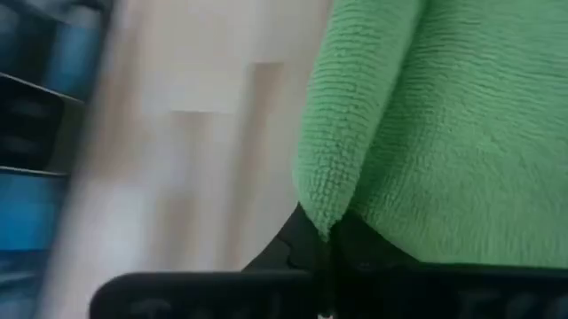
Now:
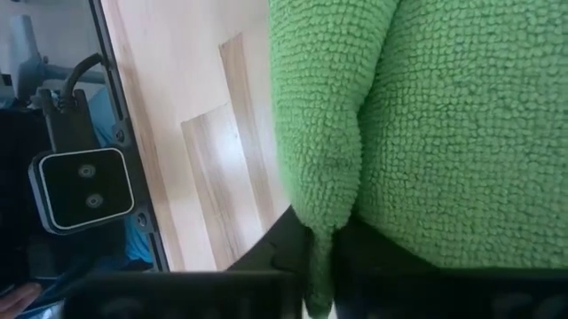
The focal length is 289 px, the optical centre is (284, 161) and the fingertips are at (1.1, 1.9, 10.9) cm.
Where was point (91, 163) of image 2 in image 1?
[40, 103]
